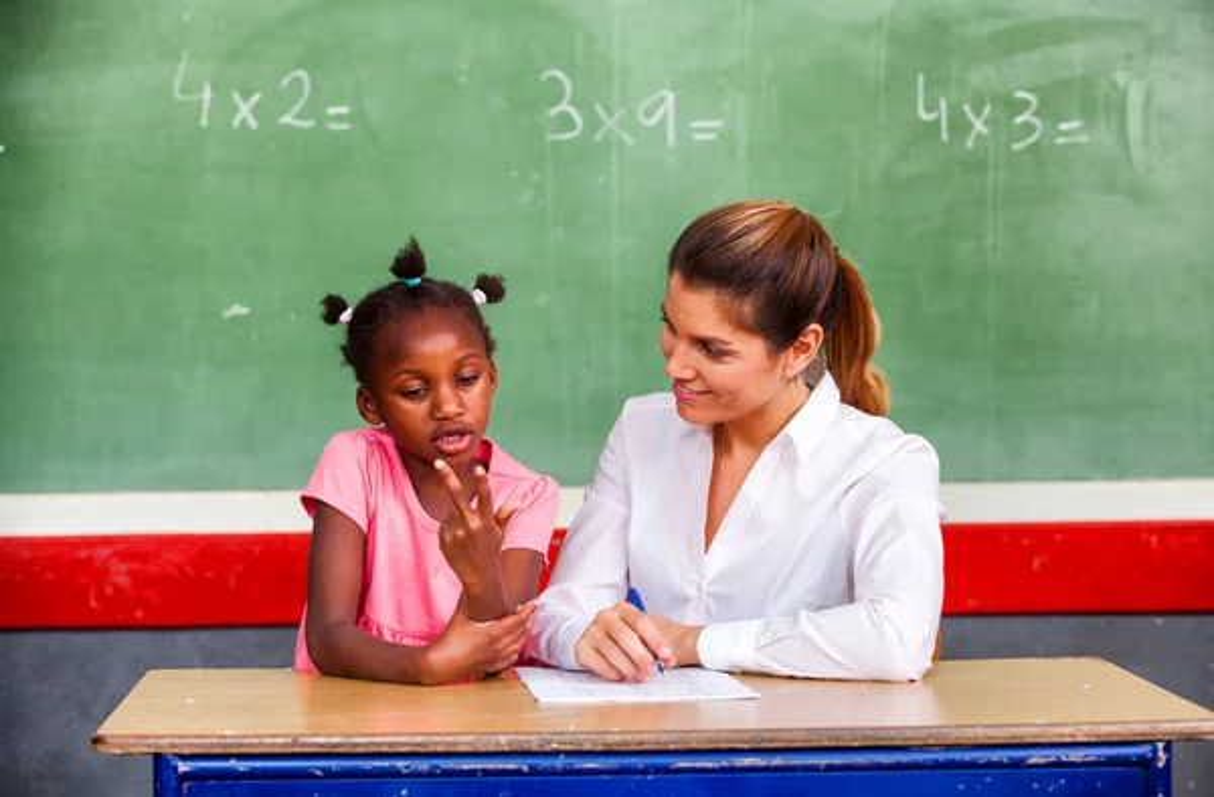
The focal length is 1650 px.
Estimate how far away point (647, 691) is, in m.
2.004
